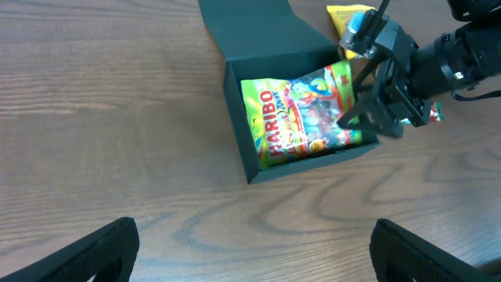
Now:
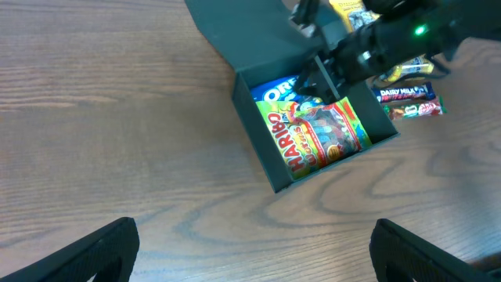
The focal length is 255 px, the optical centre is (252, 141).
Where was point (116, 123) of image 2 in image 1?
[116, 130]
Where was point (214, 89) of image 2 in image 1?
[213, 96]
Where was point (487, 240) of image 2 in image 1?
[486, 246]
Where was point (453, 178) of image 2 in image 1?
[452, 184]
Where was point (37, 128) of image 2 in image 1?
[37, 135]
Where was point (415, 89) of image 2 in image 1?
hidden
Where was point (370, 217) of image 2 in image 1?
[369, 223]
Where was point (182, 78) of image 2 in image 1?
[182, 85]
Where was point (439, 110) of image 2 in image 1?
[436, 117]
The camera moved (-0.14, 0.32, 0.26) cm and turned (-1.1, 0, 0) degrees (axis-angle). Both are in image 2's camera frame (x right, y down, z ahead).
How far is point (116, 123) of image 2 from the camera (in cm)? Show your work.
In image 1: (116, 130)
Lens distortion: small
Corrected for the turn = (116, 130) rotated by (1.1, 0, 0) degrees = (116, 125)
Shift in y = 125 - 123 = 2 px, too small to triangulate
Depth by eye ~ 39.5 cm
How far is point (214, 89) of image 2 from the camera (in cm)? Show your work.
In image 1: (213, 96)
Lens distortion: small
Corrected for the turn = (213, 96) rotated by (1.1, 0, 0) degrees = (213, 91)
Shift in y = 91 - 89 = 2 px, too small to triangulate
Depth by eye ~ 44.5 cm
